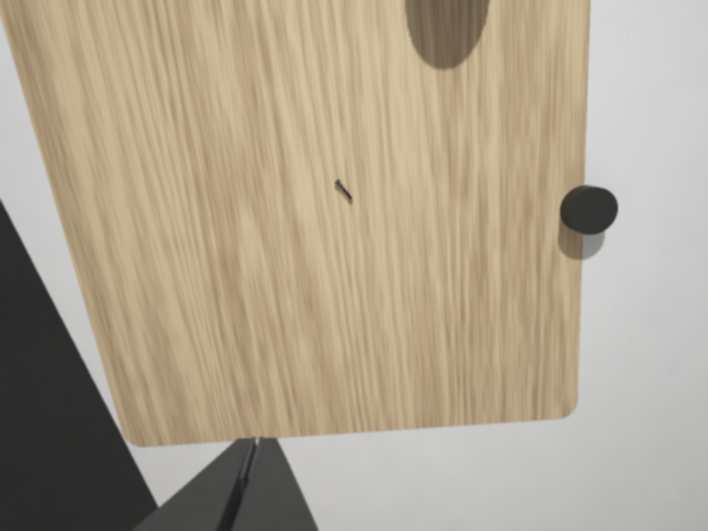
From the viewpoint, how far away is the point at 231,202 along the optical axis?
0.348 m

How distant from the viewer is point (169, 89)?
1.071ft

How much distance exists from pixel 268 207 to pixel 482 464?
304 mm

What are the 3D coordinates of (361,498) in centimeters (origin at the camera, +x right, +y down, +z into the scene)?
(0.7, 22.6, 42.2)

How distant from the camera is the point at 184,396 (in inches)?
15.69

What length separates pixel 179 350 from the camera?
0.386 metres

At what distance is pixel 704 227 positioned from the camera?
339mm

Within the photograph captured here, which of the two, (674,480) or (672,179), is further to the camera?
(674,480)

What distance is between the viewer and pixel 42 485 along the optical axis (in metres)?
1.334

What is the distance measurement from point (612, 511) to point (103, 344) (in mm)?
497

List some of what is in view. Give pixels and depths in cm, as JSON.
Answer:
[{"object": "bolt", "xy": [343, 188], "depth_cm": 33.7}, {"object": "cap", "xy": [589, 209], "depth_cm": 32.2}]

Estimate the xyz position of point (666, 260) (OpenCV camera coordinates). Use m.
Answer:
(0.249, -0.004, 0.347)

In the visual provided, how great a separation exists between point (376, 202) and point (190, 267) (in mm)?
164

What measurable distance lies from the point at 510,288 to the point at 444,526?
0.250m

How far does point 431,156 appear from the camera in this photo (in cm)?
33.2

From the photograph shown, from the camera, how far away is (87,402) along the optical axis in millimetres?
1246

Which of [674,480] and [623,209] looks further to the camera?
[674,480]

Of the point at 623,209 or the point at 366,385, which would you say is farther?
the point at 366,385
